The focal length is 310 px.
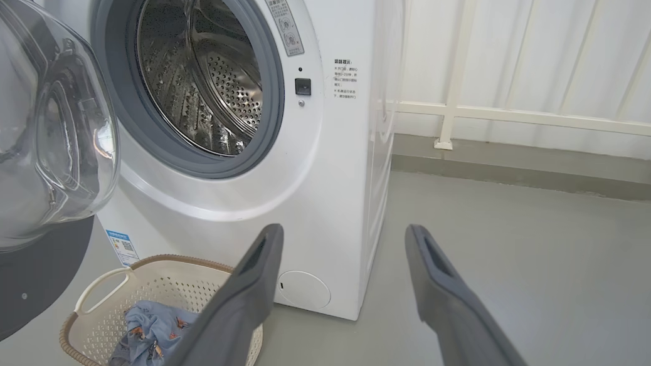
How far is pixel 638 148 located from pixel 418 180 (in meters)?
0.903

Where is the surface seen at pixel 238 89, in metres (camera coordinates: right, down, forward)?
(-0.220, -0.235, 0.783)

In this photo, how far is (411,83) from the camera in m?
1.169

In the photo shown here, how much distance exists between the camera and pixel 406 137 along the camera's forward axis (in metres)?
1.310

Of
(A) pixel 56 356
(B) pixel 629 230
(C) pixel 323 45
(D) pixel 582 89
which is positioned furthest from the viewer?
(D) pixel 582 89

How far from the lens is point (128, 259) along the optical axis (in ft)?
2.338

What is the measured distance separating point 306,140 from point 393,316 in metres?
0.413

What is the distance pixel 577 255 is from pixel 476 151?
1.783 ft

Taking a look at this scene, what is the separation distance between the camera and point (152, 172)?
22.51 inches

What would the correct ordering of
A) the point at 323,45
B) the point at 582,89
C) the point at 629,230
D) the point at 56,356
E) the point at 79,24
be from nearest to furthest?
the point at 323,45 < the point at 79,24 < the point at 56,356 < the point at 629,230 < the point at 582,89

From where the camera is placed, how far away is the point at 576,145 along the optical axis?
121.3 centimetres

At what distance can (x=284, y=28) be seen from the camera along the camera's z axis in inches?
15.05

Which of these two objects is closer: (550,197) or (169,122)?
(169,122)

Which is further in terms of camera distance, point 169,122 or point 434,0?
point 434,0

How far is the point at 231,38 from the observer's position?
748mm

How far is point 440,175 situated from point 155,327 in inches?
40.12

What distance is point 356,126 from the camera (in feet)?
1.308

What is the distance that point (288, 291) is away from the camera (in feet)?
1.981

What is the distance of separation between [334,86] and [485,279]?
0.604 m

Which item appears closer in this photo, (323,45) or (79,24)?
(323,45)

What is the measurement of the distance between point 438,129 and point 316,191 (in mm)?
974

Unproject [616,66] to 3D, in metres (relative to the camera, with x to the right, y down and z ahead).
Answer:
(0.977, -0.393, 0.978)

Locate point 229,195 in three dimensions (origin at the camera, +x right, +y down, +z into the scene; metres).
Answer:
(-0.168, 0.022, 0.547)
